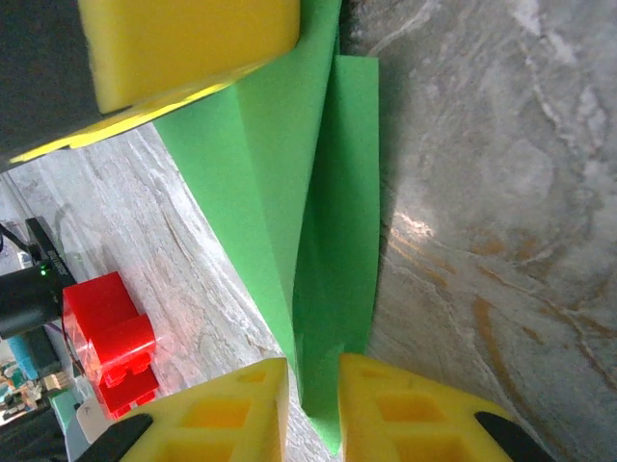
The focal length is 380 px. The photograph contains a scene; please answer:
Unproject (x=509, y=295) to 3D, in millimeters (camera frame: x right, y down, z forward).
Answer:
(35, 11, 66)

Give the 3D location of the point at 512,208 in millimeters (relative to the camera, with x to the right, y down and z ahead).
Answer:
(33, -4, 61)

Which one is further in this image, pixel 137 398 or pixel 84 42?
pixel 137 398

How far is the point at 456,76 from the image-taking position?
61mm

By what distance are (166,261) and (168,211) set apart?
30 mm

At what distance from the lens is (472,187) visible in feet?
0.213

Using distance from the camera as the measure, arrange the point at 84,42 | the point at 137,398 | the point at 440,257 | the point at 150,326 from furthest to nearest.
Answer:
the point at 137,398
the point at 150,326
the point at 440,257
the point at 84,42

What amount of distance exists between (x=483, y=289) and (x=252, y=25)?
0.207ft

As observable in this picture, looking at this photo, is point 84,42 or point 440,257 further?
point 440,257

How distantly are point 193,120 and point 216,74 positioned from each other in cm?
5.4

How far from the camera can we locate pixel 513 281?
0.211ft

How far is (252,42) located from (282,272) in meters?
0.056

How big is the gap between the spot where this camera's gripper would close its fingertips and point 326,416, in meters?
0.019

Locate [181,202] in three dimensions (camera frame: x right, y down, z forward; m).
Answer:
(-0.050, -0.011, 0.148)

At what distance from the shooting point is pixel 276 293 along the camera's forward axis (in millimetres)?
113

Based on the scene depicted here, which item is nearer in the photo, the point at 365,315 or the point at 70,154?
the point at 365,315

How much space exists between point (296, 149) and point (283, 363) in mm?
49

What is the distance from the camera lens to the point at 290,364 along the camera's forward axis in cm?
11.5

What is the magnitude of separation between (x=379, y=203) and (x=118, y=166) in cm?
15.7

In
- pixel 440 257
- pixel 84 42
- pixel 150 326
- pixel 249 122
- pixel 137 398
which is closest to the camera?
pixel 84 42

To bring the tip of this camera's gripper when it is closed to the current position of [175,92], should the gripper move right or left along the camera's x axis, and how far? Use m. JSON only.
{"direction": "left", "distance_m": 0.024}

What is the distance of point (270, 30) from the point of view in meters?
0.069

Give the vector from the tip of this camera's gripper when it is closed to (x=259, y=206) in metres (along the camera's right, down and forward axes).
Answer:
(-0.015, -0.042, 0.012)

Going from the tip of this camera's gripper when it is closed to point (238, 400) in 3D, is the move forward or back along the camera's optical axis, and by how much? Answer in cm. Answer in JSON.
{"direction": "back", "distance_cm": 2.3}

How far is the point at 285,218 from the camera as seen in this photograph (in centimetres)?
9.4

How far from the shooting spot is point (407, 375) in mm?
77

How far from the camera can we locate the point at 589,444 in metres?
0.063
